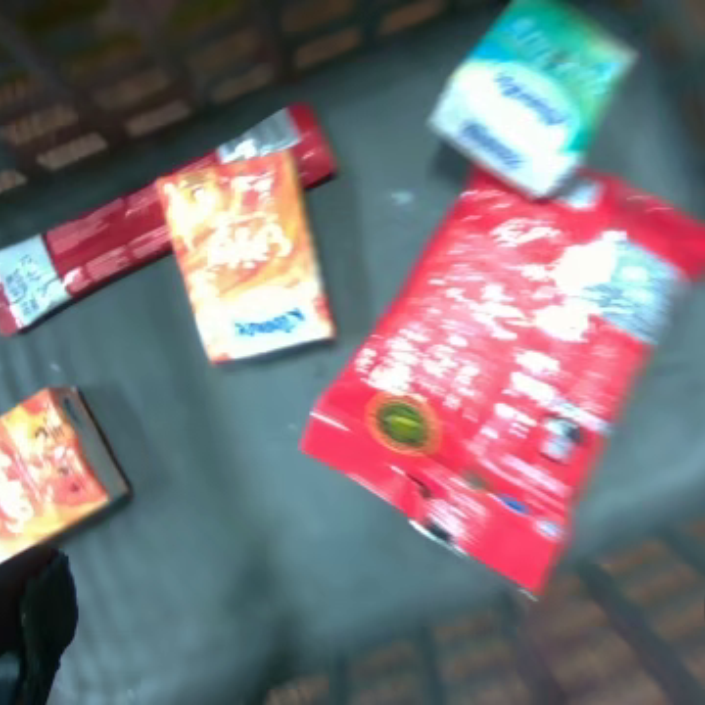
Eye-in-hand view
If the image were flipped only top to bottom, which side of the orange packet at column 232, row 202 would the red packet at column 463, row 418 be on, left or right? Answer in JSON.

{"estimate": "right"}

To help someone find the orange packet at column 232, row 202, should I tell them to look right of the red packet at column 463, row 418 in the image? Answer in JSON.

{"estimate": "no"}

